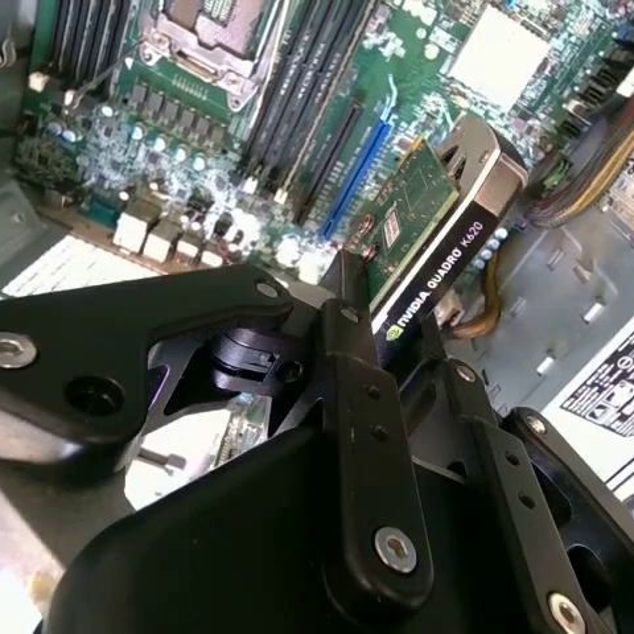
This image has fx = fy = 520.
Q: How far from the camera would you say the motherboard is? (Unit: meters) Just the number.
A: 0.332
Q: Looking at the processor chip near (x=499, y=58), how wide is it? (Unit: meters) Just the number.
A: 0.045
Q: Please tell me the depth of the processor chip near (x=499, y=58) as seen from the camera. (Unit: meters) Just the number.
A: 0.309
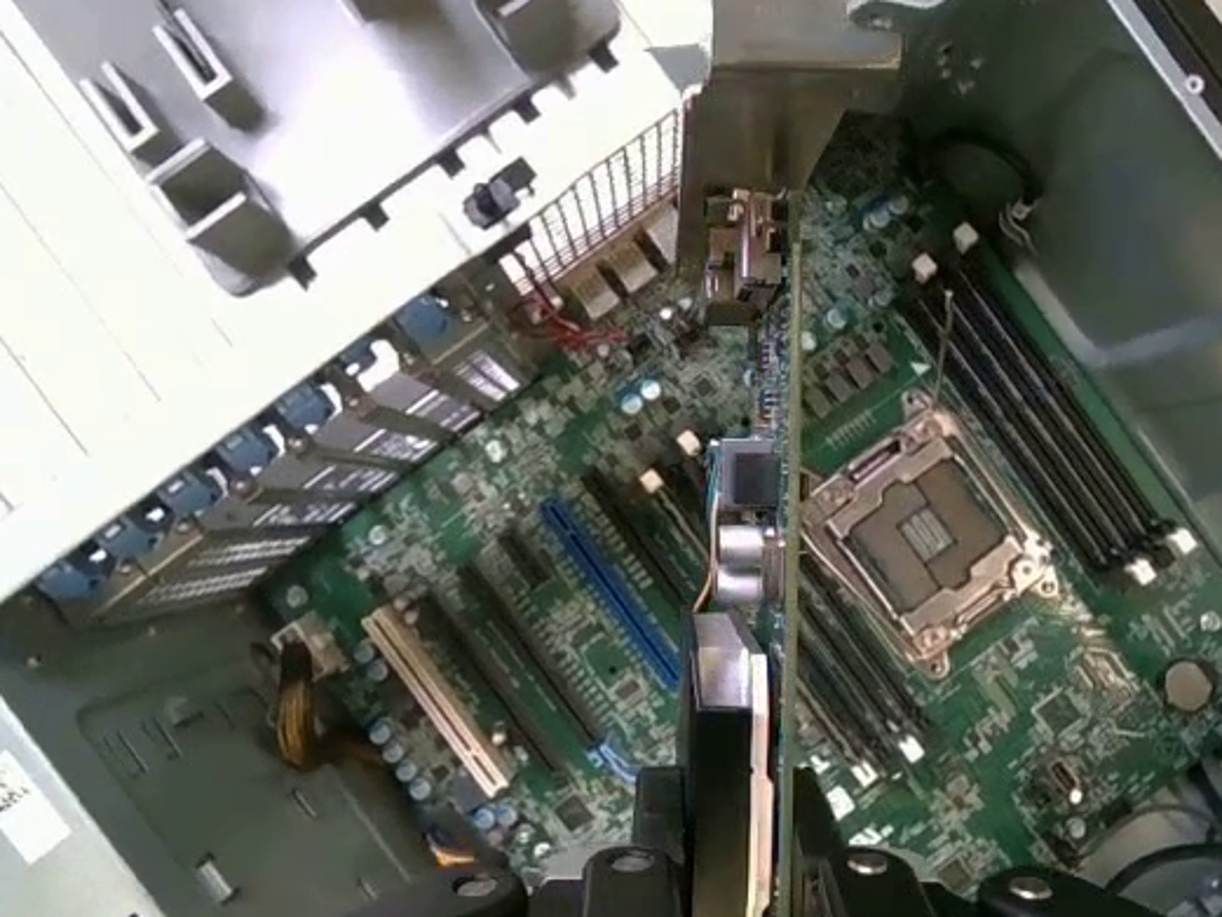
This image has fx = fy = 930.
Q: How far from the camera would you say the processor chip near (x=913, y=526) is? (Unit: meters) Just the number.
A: 0.373
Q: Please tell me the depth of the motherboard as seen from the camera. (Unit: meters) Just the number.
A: 0.375
